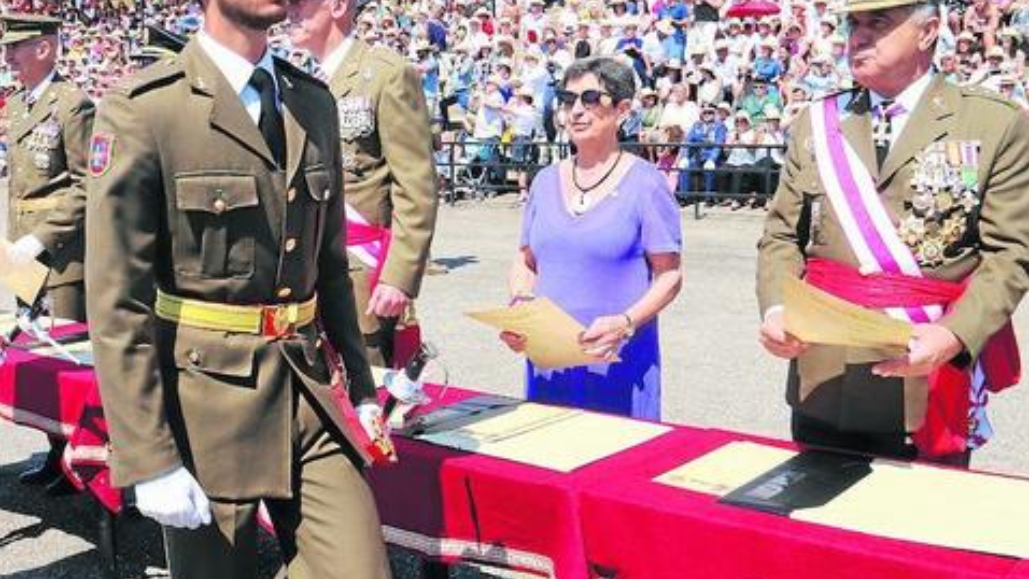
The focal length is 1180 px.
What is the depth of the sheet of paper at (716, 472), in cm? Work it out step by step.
Edges: (654, 480), (796, 452)
Actual size ≈ 37.0 cm
Size in pixels = √((796 - 654)² + (480 - 452)²) = 145 px
Distance = focal length × actual size / size in pixels = 1180 × 37.0 / 145 = 301.1 cm
